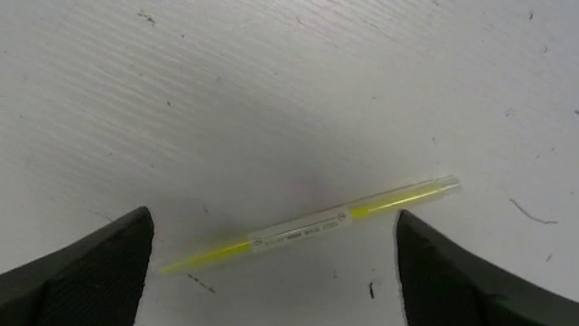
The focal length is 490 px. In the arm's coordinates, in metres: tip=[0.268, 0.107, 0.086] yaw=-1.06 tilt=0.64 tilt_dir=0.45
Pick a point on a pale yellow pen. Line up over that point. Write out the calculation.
Pale yellow pen: pixel (333, 219)
Going straight down, the gripper lands at: (272, 160)
Offset right in the picture ≈ 0.028 m
Offset up in the picture ≈ -0.030 m
Picture right, in the arm's axes = (cos(yaw), sin(yaw)) = (cos(-1.06), sin(-1.06)) = (0.489, -0.872)
Picture up, in the arm's axes = (-sin(yaw), cos(yaw)) = (0.872, 0.489)
Move = offset right × picture right + offset up × picture up = 0.028 × (0.489, -0.872) + (-0.030) × (0.872, 0.489) = (-0.012, -0.039) m
New position = tip + move = (0.268, 0.107) + (-0.012, -0.039) = (0.256, 0.068) m
Length of the move = √((-0.012)² + (-0.039)²) = 0.041 m
Already lined up (within 0.02 m)? 0.041 ≥ 0.02, so no
